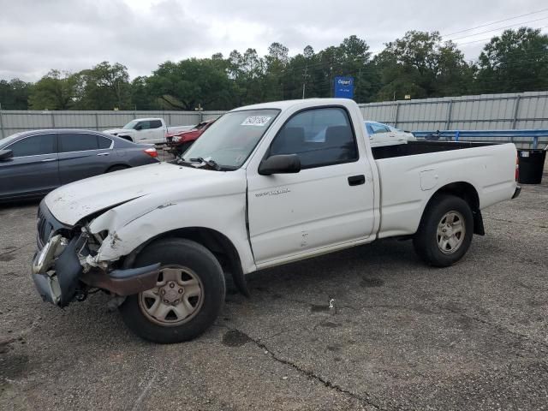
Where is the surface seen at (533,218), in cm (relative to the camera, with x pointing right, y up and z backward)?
(428, -22, -708)

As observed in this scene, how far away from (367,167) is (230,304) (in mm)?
1822

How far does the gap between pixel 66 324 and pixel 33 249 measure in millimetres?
2700

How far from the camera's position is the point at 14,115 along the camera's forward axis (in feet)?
82.4

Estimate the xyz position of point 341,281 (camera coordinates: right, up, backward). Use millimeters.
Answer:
(701, -791, -4480)

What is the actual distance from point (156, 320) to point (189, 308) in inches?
9.9

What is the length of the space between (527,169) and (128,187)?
408 inches

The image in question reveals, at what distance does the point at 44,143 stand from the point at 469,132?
14480mm

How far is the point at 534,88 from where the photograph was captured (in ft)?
192

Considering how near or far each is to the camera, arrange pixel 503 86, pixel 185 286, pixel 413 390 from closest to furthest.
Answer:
pixel 413 390, pixel 185 286, pixel 503 86

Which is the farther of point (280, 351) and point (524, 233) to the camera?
point (524, 233)

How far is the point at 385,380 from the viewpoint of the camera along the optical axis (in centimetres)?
275

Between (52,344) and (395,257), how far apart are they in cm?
376

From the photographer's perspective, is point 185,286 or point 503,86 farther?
point 503,86

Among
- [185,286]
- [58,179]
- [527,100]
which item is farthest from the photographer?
[527,100]

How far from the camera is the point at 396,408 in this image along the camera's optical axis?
2482 mm

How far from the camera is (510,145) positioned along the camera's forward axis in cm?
521

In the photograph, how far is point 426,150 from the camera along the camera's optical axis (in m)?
5.70

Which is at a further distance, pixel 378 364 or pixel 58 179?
pixel 58 179

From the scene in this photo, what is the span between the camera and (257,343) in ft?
10.6

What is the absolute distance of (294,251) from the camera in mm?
3762

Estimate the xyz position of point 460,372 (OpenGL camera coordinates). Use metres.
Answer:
(1.23, -1.10, -2.83)

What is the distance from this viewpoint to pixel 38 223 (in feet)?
12.5
